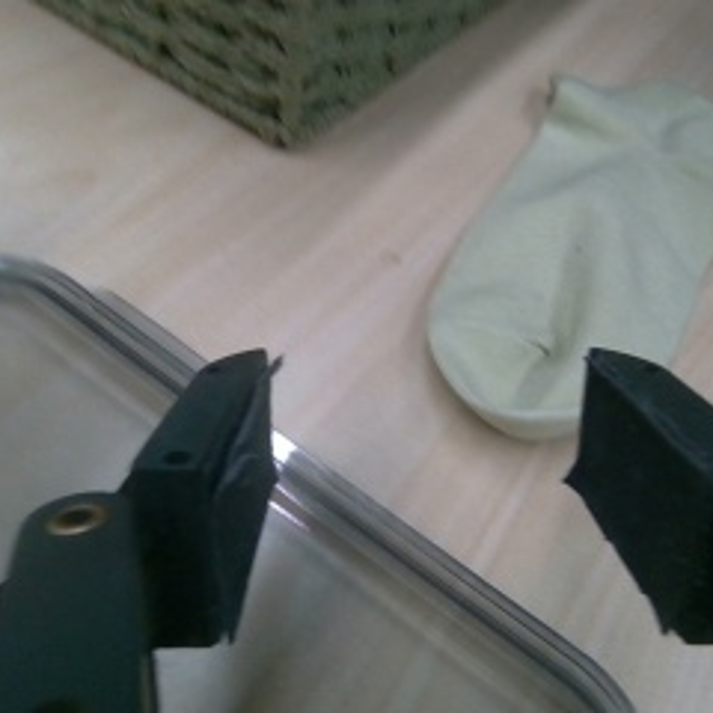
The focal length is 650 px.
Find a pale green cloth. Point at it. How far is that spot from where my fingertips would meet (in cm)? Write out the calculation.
Where the fingertips would meet: pixel (421, 399), depth: about 11.4 cm
Pale green cloth: pixel (643, 173), depth: about 23.8 cm
Ahead = object depth - fingertip depth = 23.8 - 11.4 = 12.4 cm
Right of the fingertips: about 9.3 cm
Down from the fingertips: about -7.5 cm
Total distance = sqrt(ahead^2 + right^2 + down^2) = sqrt(12.4^2 + 9.3^2 + (-7.5)^2) = 17.2 cm
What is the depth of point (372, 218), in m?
0.202
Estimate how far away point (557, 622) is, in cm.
14.0
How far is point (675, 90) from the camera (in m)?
0.273
